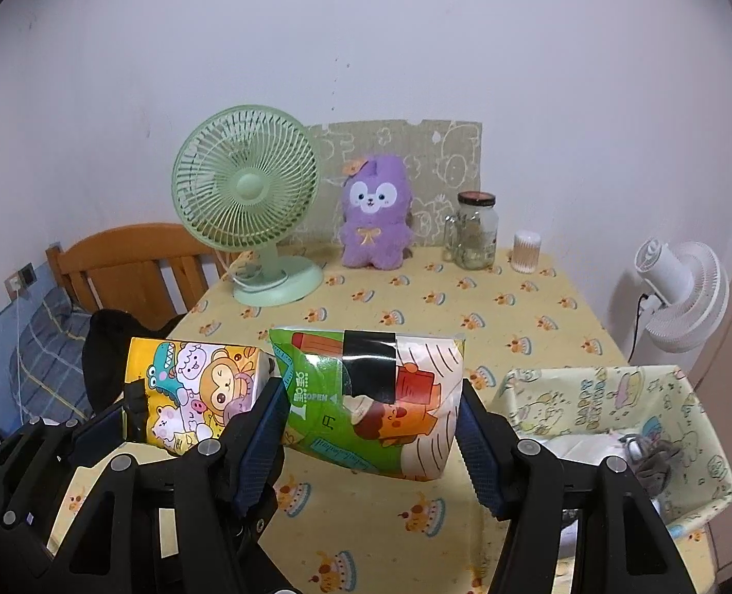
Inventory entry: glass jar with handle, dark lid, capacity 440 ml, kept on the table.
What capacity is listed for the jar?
The jar's listed capacity is 440 ml.
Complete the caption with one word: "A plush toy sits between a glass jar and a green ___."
fan
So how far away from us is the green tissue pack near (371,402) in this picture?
9.9 centimetres
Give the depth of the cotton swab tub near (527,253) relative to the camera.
55.0 centimetres
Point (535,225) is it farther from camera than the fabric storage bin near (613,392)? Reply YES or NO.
YES
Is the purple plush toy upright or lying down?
The purple plush toy is upright.
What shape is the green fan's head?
round, like a disc
